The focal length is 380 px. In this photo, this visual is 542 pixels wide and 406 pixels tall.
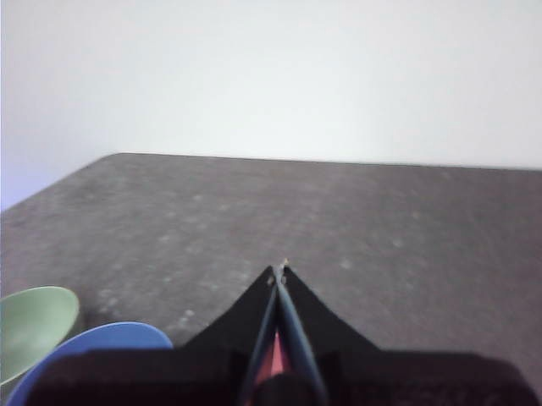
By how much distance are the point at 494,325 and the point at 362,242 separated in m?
0.205

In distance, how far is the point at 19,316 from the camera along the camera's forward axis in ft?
1.534

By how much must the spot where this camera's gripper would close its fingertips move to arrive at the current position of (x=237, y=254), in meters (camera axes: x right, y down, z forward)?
(-0.062, 0.055, 0.458)

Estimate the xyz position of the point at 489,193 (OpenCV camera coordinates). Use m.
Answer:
(0.354, -0.014, 0.641)

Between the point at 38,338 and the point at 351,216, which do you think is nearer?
the point at 38,338

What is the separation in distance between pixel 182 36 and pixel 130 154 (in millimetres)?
380

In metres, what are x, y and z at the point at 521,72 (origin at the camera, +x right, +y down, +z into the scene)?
(0.399, -0.213, 0.627)

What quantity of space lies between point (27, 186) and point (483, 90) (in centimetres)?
133.8

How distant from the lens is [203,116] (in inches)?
35.75

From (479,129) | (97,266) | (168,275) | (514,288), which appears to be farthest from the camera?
(479,129)

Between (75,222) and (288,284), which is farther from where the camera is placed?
(75,222)

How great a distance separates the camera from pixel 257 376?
9.0cm

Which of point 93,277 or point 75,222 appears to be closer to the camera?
point 93,277

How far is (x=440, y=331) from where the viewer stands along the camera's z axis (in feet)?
1.379

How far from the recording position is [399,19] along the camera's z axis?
0.653 meters

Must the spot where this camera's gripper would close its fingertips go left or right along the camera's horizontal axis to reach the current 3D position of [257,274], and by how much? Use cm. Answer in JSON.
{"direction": "left", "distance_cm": 3.0}

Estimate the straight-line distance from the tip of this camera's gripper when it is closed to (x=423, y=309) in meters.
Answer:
0.374

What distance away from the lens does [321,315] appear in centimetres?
9.4

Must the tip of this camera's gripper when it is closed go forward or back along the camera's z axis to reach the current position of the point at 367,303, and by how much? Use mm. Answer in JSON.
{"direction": "forward", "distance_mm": 337}

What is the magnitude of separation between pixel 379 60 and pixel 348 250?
0.367 meters

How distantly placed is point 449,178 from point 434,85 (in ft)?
0.558

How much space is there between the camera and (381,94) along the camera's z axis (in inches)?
28.68

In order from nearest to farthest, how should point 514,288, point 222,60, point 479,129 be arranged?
point 514,288
point 479,129
point 222,60

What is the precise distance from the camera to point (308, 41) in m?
0.728

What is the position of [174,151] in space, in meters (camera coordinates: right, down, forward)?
(-0.269, -0.131, 0.999)

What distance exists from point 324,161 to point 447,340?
497 millimetres

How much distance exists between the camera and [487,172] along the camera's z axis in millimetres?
706
